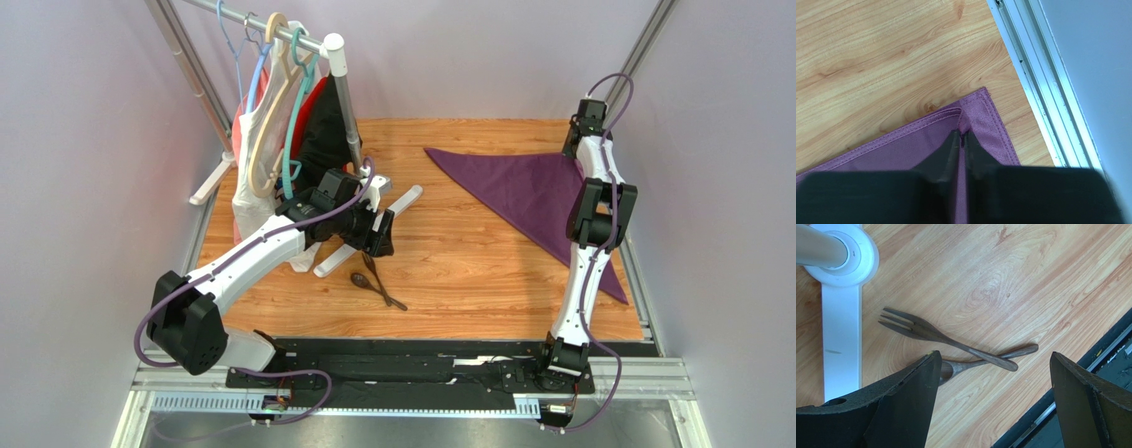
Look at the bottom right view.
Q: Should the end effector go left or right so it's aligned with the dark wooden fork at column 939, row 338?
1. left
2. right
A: 1
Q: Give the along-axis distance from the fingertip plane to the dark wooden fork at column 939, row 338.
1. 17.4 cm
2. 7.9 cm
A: 2
